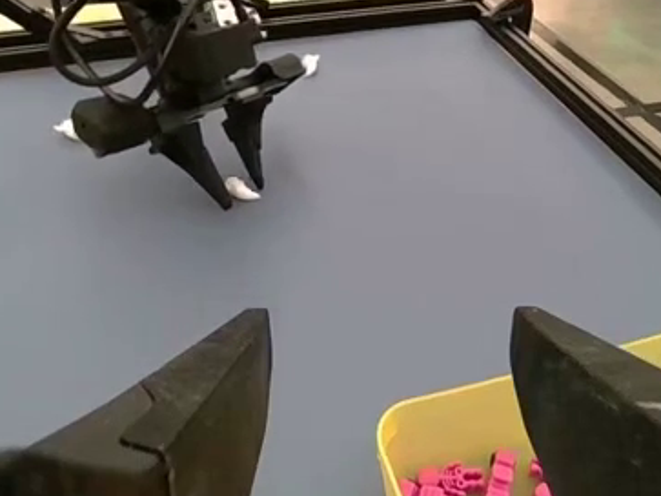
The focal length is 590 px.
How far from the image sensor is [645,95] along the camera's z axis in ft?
7.270

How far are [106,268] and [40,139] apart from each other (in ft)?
0.686

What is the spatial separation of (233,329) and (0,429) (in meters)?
0.319

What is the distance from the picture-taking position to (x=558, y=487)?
0.294 ft

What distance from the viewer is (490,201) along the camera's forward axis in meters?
0.485

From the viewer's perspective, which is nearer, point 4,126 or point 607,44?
point 4,126

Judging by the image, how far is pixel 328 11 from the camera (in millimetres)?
740

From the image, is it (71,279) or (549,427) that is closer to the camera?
(549,427)

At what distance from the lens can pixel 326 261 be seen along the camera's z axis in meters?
0.439

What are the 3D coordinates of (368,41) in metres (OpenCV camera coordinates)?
(0.046, -0.249, 0.709)

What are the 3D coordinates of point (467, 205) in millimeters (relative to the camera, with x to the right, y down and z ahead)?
(112, -35, 484)

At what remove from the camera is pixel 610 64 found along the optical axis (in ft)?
7.862

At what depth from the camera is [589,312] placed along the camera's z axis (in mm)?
399

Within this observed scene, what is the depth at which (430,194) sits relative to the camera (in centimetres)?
49.5

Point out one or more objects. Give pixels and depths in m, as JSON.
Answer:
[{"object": "yellow tray", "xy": [467, 431], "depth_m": 0.299}]

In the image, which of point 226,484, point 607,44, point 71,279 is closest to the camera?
point 226,484

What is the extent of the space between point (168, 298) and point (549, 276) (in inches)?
10.65

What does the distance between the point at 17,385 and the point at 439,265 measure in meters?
0.290
